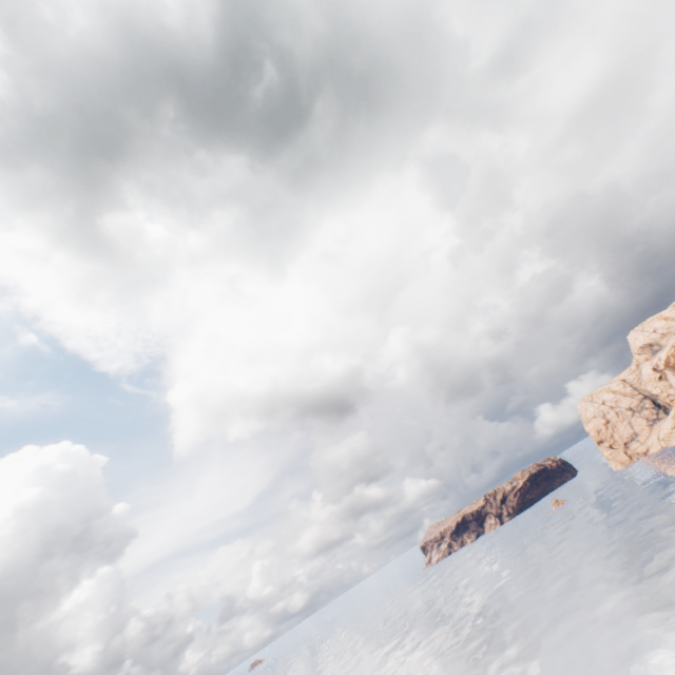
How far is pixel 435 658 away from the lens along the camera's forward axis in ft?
232

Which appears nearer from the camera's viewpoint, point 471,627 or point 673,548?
point 673,548

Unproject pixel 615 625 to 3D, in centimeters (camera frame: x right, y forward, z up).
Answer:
(3744, 4547, -3886)

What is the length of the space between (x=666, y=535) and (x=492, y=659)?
124 feet

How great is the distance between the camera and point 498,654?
56.8 meters

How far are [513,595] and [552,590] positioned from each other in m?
13.2

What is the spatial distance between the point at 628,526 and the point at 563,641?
39751mm

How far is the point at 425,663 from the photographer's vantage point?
71062 millimetres

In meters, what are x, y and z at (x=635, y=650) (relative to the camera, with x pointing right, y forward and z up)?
(34.65, 39.25, -36.37)

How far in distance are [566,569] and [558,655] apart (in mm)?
32510

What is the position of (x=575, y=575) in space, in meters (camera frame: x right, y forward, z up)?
(47.43, 67.31, -47.43)

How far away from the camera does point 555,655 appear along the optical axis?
47312 millimetres

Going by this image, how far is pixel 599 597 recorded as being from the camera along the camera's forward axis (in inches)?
2140

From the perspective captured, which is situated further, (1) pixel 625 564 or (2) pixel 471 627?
(2) pixel 471 627

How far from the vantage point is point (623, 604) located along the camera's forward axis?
160 feet

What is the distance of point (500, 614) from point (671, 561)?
35.6 metres

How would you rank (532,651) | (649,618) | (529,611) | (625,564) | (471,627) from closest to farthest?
(649,618) < (532,651) < (625,564) < (529,611) < (471,627)

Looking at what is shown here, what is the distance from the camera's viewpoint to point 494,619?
71.1 meters

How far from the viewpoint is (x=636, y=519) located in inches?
2958

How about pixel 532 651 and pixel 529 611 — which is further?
pixel 529 611

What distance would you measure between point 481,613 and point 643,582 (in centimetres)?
4103

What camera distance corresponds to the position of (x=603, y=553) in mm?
69000

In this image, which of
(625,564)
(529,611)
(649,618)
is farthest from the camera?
(529,611)
